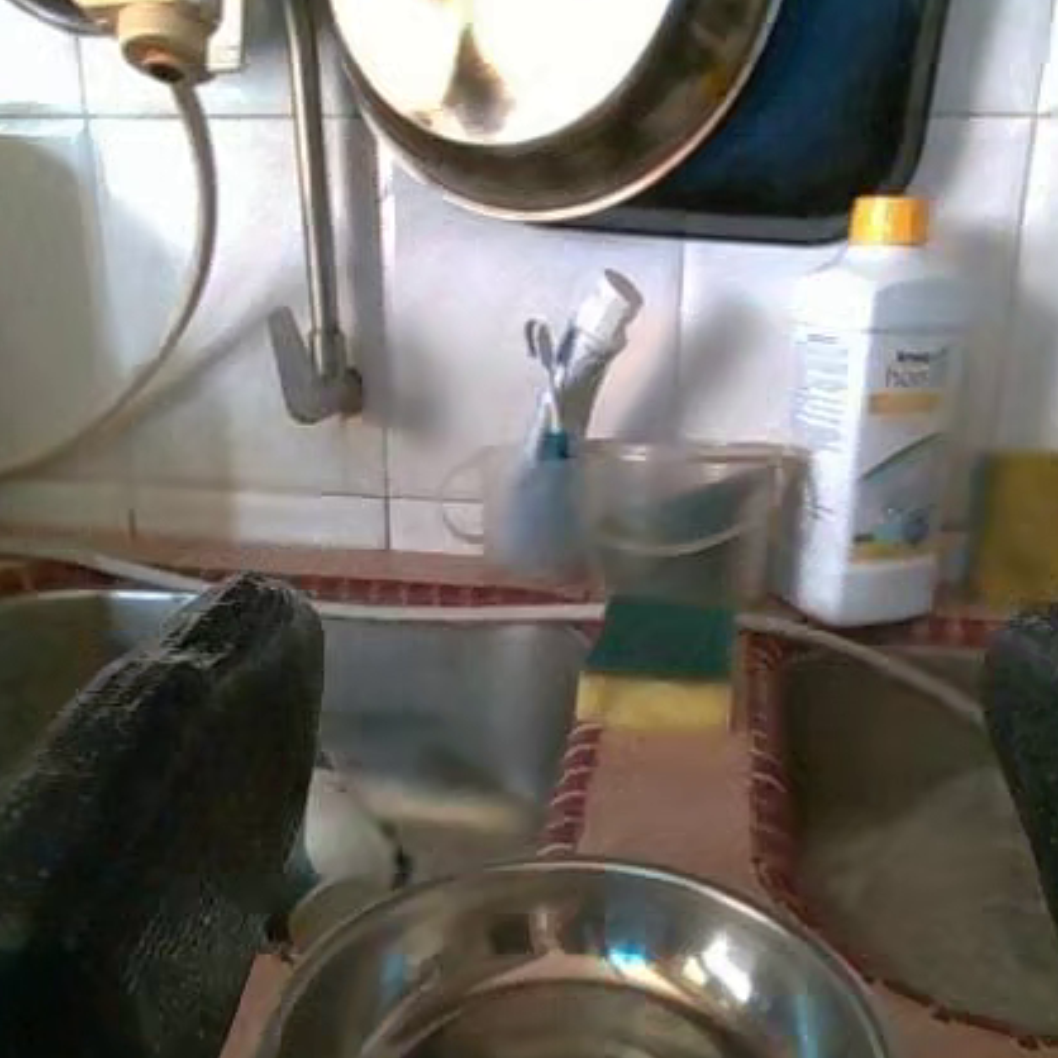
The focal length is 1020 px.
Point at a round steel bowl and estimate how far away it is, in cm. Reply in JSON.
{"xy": [573, 1026], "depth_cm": 27.0}
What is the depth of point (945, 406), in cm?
53.4
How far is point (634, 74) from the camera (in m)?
0.499
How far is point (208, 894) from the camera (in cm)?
7.2
